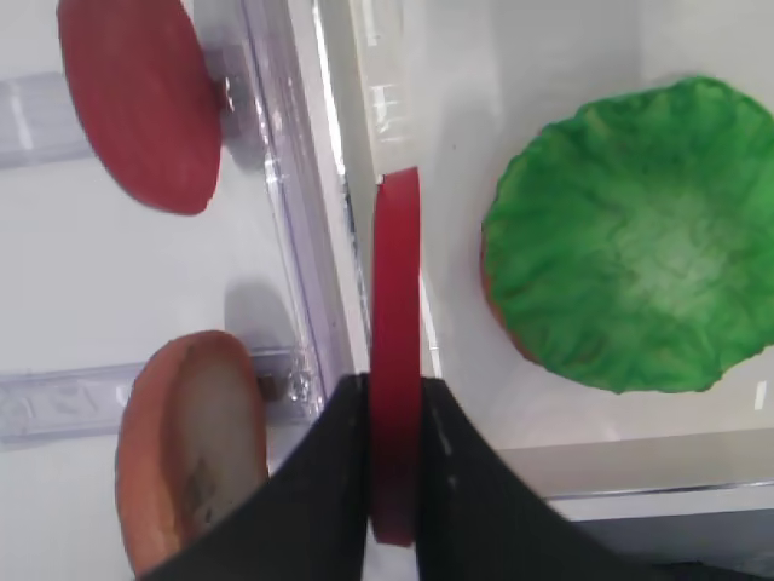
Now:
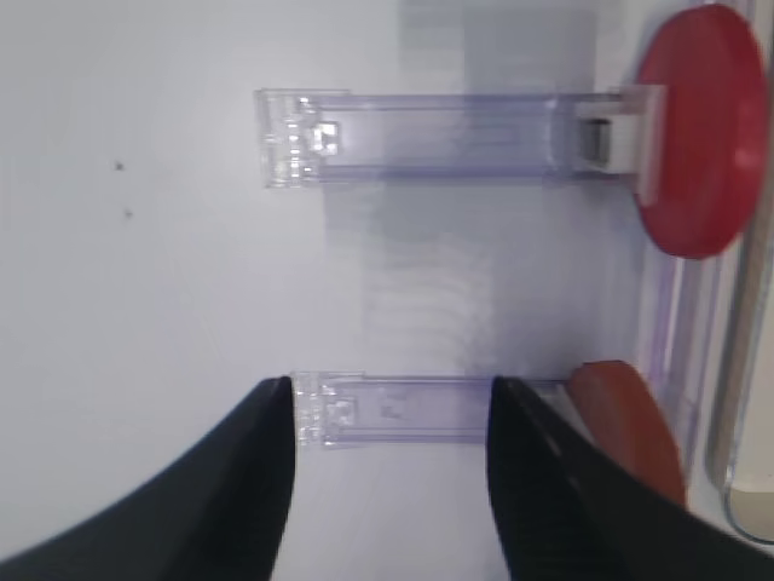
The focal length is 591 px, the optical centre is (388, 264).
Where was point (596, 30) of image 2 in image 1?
out of view
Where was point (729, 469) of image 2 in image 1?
hidden
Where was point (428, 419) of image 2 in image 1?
[106, 413]
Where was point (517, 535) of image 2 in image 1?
on the gripper
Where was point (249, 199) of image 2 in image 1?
out of view
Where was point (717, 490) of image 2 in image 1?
hidden
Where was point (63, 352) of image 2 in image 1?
out of view
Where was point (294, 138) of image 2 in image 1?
out of view
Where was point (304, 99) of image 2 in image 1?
out of view
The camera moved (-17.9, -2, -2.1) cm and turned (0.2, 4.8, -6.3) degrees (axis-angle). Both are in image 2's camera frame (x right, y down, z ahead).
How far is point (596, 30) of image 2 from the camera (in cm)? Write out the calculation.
Match in image 1: out of view, so can't triangulate
Depth by eye ~ 23.3 cm
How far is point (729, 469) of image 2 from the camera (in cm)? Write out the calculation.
Match in image 1: hidden, so can't triangulate
Depth by eye ~ 28.8 cm
